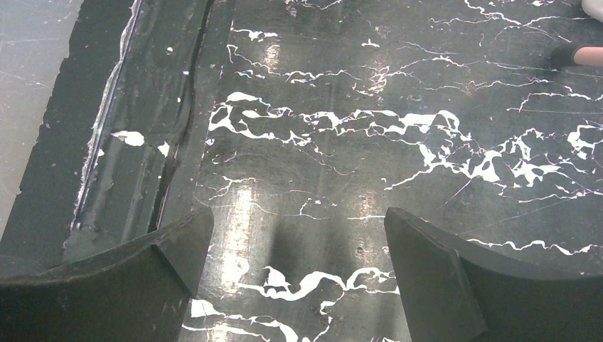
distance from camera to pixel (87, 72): 28.2 centimeters.
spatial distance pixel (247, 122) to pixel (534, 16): 28.4 centimeters.
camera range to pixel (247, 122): 27.0 centimeters.
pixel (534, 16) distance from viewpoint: 28.5 centimeters.
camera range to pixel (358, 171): 25.9 centimeters.
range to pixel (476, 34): 28.3 centimeters.
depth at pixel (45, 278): 6.3 centimeters.
